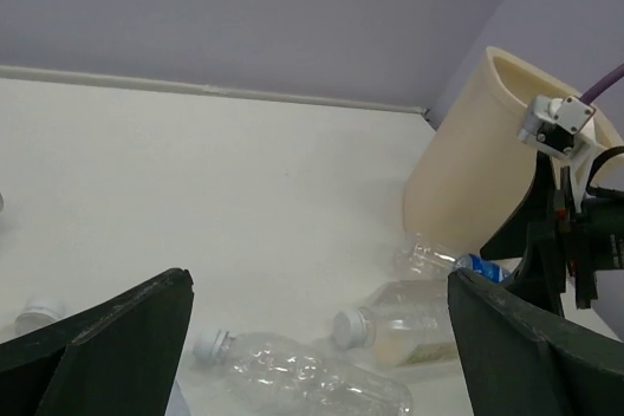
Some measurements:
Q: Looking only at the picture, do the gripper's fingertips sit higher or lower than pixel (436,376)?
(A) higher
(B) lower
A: A
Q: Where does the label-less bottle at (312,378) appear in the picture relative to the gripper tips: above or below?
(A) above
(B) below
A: B
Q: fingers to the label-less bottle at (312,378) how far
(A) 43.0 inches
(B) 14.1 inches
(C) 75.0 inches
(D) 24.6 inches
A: B
